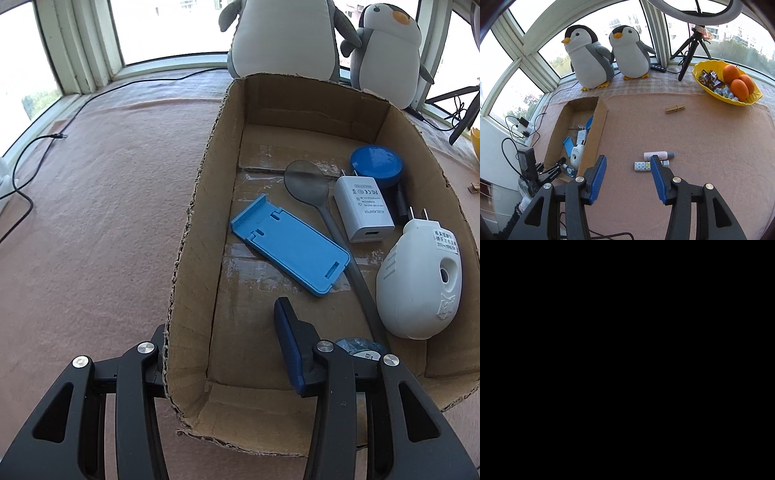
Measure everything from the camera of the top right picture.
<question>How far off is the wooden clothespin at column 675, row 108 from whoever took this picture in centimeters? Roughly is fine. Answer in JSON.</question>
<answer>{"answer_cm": 29}</answer>
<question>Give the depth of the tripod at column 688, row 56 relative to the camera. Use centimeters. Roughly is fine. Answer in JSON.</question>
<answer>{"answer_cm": 27}</answer>
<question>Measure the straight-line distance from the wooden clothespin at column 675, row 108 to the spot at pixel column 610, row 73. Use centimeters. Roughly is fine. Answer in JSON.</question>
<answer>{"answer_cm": 29}</answer>
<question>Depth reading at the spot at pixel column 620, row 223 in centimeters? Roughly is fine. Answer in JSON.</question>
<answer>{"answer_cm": 21}</answer>
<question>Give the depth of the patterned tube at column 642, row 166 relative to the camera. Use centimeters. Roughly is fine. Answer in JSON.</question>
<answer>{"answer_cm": 25}</answer>
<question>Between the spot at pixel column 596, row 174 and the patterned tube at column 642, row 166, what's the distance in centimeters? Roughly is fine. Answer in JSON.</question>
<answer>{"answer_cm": 19}</answer>
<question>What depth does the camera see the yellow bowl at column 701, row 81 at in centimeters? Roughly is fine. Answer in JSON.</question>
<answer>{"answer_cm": 28}</answer>
